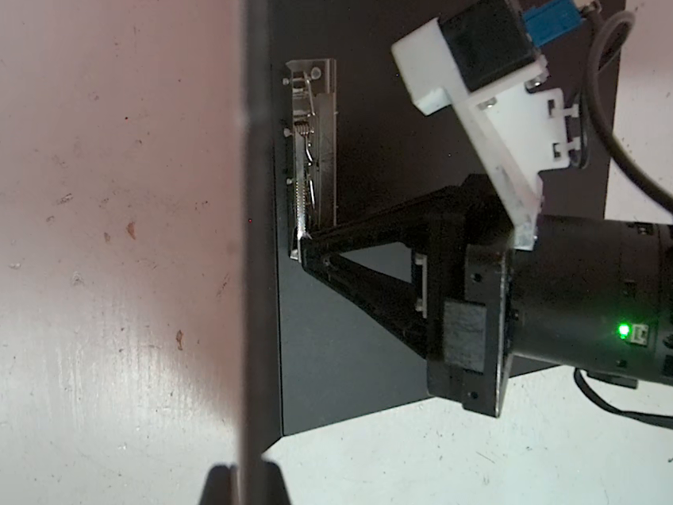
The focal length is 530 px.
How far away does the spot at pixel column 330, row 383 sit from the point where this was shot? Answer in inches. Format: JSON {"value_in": 12.9}
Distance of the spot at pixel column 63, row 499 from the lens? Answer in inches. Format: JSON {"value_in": 10.6}
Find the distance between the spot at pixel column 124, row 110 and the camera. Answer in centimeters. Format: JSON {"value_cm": 23.1}
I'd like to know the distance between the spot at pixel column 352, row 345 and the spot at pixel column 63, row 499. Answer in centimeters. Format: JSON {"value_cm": 17.8}
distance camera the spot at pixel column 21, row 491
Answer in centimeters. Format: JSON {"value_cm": 25.8}
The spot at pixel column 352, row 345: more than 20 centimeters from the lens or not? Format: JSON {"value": true}
